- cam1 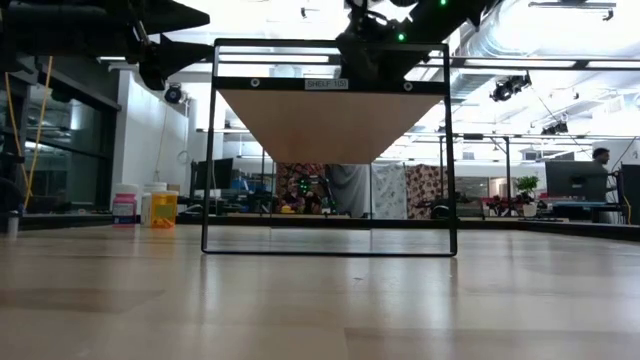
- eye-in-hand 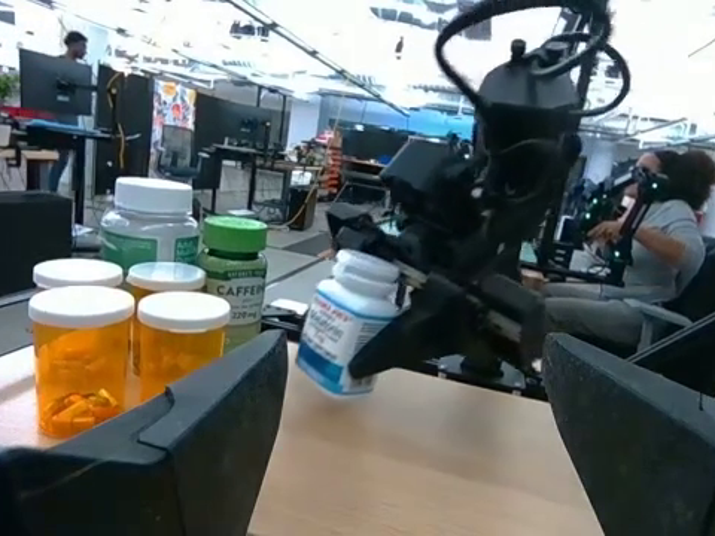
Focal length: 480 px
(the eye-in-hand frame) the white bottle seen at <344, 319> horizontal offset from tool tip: Left: 0.032 m
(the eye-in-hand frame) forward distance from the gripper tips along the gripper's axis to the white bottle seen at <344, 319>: 0.164 m
